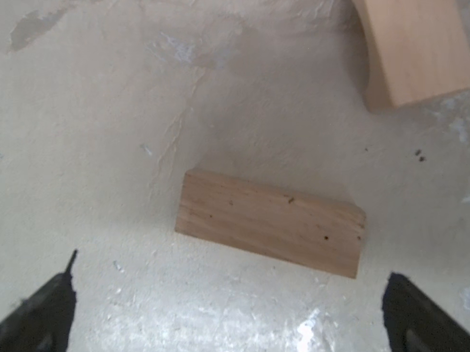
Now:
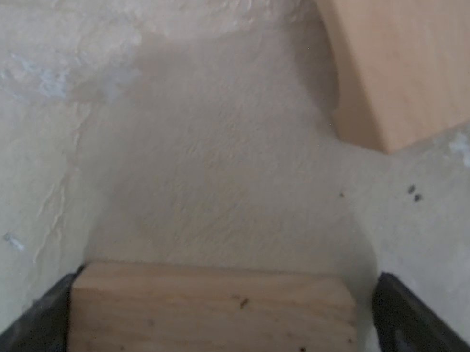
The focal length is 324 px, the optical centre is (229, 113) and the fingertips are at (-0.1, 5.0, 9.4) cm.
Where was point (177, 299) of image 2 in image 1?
[249, 191]
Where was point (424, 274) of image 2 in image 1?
[422, 215]
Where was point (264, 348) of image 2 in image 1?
[301, 232]
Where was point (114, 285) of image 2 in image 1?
[210, 177]
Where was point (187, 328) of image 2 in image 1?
[252, 210]
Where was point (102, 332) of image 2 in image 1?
[200, 204]
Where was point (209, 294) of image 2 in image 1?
[269, 191]
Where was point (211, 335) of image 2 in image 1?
[267, 217]
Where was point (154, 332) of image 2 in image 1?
[232, 209]
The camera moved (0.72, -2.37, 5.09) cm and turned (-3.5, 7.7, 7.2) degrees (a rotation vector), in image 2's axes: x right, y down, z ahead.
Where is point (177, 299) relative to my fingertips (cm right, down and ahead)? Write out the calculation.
In image 1: (249, 191)
Lens distortion: small
With the camera's turn undone = (249, 191) rotated by (3.5, -7.7, -7.2) degrees = (214, 170)
Disparity in y = 170 − 299 = -129 px
Pixels from centre = 170 − 113 = 57 px
Depth = (focal length × move down − pixels from centre × move ahead) ÷ disparity = (324 × (-2.37) − 57 × 5.09) ÷ (-129) = (-767.88 − 290.13) ÷ (-129) = -1058.01 ÷ (-129) = 8.2 cm
Right of the camera ≈ -1.3 cm
Down from the camera ≈ 4.4 cm
From the fingertips = (right, down, depth) − fingertips = (-1.3, 4.4, 8.2) − (-0.1, 5.0, 9.4) = (-1.2, -0.6, -1.2) cm
Is that point where the fingertips would close? maybe
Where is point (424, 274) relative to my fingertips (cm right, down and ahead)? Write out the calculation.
In image 1: (422, 215)
Lens distortion: small
With the camera's turn undone = (422, 215) rotated by (3.5, -7.7, -7.2) degrees = (374, 167)
Disparity in y = 167 − 274 = -107 px
Pixels from centre = 167 − 113 = 54 px
Depth = (focal length × move down − pixels from centre × move ahead) ÷ disparity = (324 × (-2.37) − 54 × 5.09) ÷ (-107) = (-767.88 − 274.86) ÷ (-107) = -1042.74 ÷ (-107) = 9.7 cm
Right of the camera ≈ 5.9 cm
Down from the camera ≈ 4.5 cm
From the fingertips = (right, down, depth) − fingertips = (5.9, 4.5, 9.7) − (-0.1, 5.0, 9.4) = (6.0, -0.5, 0.3) cm
Is that point where the fingertips would close? no
